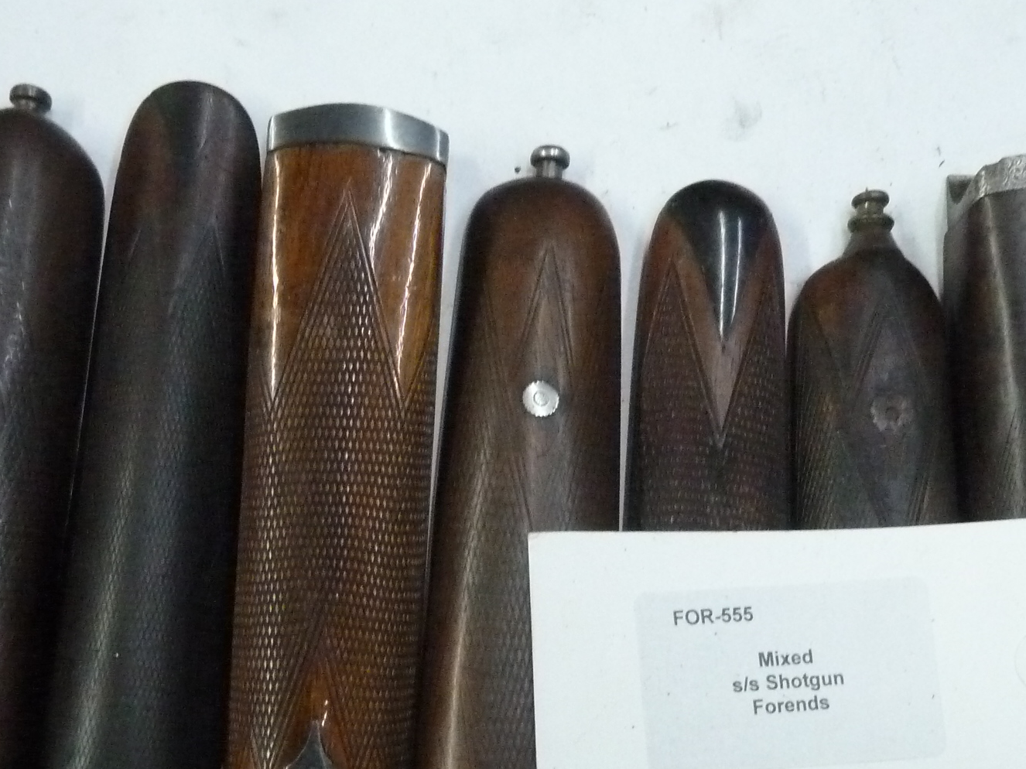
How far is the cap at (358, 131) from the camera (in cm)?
30.5
